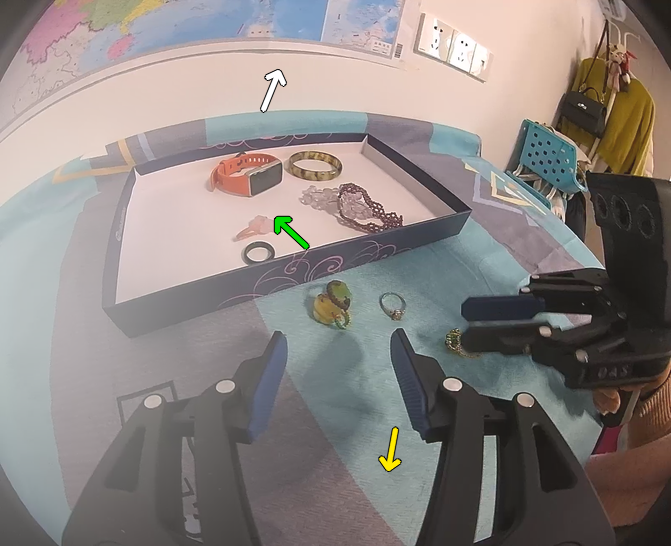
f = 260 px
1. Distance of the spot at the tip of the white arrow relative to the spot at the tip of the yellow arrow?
42.1 centimetres
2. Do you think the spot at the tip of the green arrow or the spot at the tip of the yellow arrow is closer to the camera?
the spot at the tip of the yellow arrow
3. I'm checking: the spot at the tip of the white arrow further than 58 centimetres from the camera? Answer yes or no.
no
